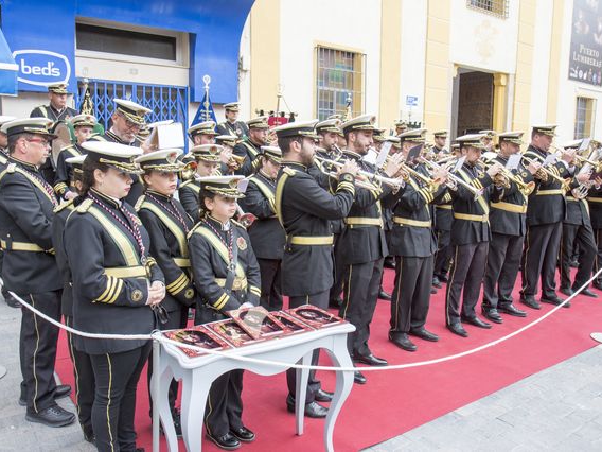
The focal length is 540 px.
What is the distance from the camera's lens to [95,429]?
8.82 feet

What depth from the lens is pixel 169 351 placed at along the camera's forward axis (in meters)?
2.57

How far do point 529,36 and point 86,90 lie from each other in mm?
13581

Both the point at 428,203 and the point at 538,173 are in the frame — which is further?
the point at 538,173

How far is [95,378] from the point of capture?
2.71m

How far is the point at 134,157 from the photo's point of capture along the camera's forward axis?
2.71 m

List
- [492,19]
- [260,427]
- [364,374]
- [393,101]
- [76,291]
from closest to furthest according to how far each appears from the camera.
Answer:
[76,291], [260,427], [364,374], [393,101], [492,19]

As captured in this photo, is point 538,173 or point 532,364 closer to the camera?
point 532,364

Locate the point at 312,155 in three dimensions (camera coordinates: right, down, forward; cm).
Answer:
(8, -49, 375)

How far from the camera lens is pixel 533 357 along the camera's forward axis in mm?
4840

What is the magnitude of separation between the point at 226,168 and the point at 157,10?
465cm

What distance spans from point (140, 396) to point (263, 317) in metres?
1.57

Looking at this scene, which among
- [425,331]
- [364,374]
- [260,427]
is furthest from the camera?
[425,331]

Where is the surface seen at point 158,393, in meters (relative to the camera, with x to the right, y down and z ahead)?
(-0.68, 0.80, 2.58)

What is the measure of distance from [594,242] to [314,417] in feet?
16.5

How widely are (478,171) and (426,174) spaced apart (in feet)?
2.71

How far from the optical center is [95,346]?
262cm

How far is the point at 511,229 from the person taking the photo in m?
5.76

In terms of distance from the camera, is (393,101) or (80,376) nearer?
(80,376)

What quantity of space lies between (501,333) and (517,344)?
31 cm

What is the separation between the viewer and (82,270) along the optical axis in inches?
98.1

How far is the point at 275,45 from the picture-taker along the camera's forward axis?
33.5 ft

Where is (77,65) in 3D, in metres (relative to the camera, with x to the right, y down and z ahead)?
(-3.46, -2.49, 8.33)
